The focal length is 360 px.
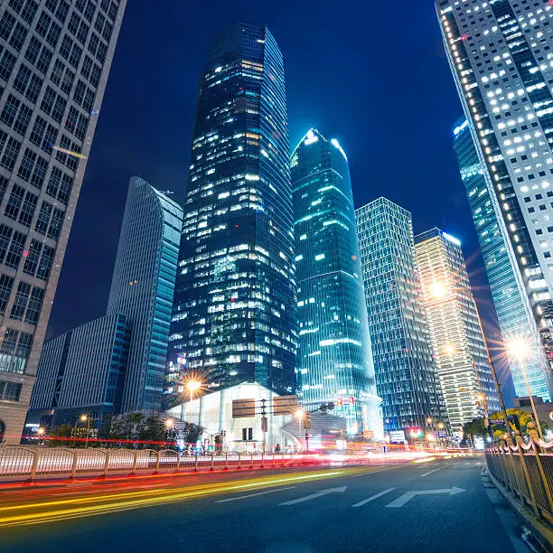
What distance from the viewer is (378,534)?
660 centimetres

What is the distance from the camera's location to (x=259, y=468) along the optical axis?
3400 centimetres

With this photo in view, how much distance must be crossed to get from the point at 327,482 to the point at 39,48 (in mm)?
88457

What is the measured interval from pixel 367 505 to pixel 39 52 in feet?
296

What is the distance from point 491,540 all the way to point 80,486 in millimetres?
17612

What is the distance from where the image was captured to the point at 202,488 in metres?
15.1

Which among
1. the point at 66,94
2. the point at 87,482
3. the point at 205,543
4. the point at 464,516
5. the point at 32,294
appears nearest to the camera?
the point at 205,543

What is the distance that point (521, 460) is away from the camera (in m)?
8.89

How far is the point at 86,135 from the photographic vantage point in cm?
7575

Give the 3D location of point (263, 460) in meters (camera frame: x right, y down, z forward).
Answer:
(-1.48, 20.76, 40.41)

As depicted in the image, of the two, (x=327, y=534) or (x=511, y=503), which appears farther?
(x=511, y=503)

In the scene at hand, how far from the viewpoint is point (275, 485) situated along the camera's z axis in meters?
15.8

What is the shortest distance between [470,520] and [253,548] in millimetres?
5358

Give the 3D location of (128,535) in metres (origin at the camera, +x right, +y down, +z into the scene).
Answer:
(-2.73, 4.79, 6.62)

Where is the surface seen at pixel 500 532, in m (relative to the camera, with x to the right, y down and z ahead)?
(4.25, 4.87, 6.80)

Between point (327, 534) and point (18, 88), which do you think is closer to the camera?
point (327, 534)

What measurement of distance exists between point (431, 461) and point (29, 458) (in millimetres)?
44750

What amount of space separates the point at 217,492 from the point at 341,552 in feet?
30.7

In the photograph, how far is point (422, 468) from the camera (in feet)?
93.0

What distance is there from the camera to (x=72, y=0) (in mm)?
75812

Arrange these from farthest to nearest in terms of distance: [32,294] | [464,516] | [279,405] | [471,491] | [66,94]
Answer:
1. [66,94]
2. [32,294]
3. [279,405]
4. [471,491]
5. [464,516]

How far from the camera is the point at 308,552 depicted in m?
5.36

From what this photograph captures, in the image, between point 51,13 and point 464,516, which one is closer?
point 464,516
